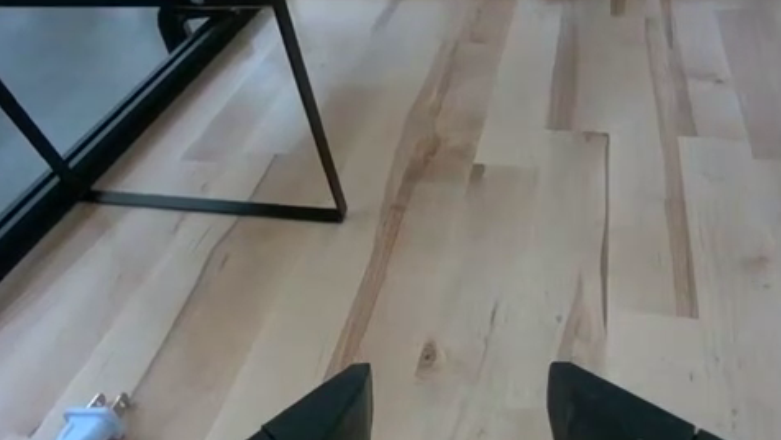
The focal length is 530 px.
(1) From the camera's perspective on the wrist, up or down to point at the white plug at (94, 426)? Answer in a sentence.
Solution: In image space, the end effector points at the white plug at (94, 426) after moving down.
(2) What is the lateral distance, with direction, from the gripper tips to the white plug at (94, 426)? Answer in a sentence.
Solution: Seen from the wrist camera, the white plug at (94, 426) is offset from the fingertips by 6.0 inches left.
(3) How far must the jaws travel forward to reach the level of the white plug at (94, 426)? Answer in a sentence.
Solution: In the gripper's forward direction, the gap from the tips to the white plug at (94, 426) measures 4.0 inches.
